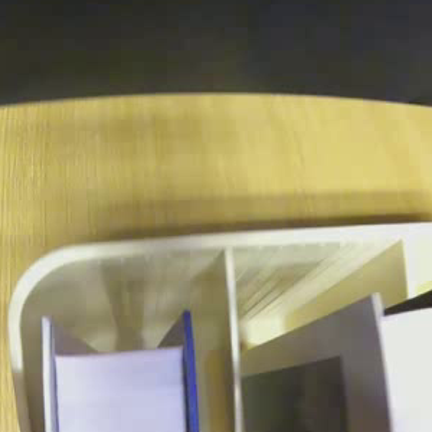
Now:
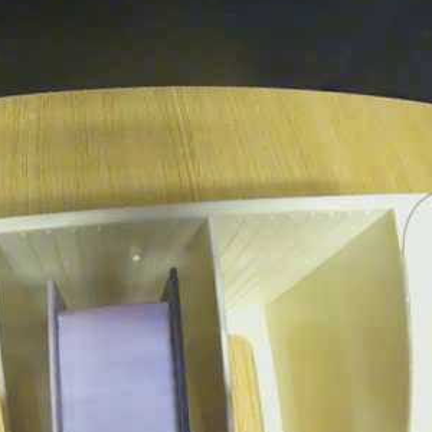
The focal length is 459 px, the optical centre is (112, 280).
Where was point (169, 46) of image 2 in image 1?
[288, 59]
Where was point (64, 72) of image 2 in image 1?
[183, 76]
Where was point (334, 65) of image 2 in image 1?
[426, 82]
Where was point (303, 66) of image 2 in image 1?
[399, 82]
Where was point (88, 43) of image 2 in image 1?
[216, 51]
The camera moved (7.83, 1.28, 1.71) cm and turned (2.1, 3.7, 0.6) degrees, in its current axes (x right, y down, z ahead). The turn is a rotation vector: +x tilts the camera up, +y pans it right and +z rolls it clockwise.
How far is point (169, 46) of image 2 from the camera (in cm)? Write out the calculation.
In image 1: (288, 59)
Lens distortion: too large to triangulate
Depth ≈ 32.1 cm
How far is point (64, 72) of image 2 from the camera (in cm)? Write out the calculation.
In image 1: (183, 76)
Lens distortion: too large to triangulate
Depth ≈ 35.7 cm
